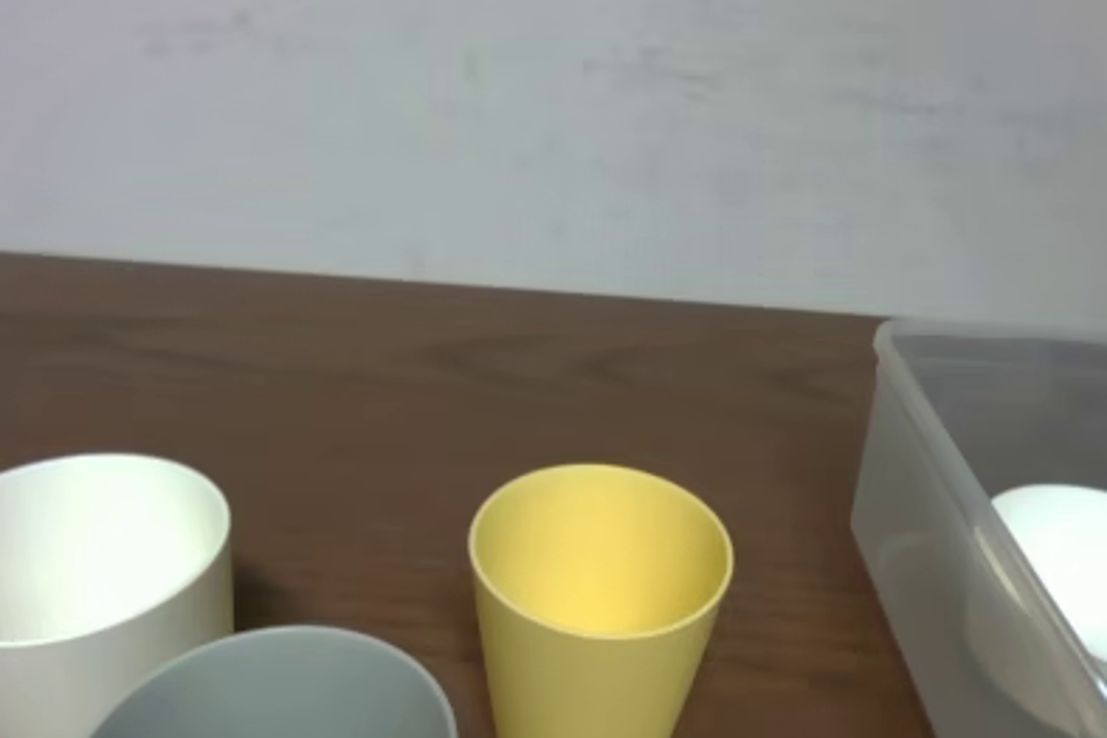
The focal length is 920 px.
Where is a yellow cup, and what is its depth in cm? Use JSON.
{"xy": [601, 550], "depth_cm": 30.2}
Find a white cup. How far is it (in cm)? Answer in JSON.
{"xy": [57, 573], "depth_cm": 26.6}
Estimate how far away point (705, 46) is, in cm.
52.2
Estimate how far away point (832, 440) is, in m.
0.493
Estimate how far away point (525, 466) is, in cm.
43.7
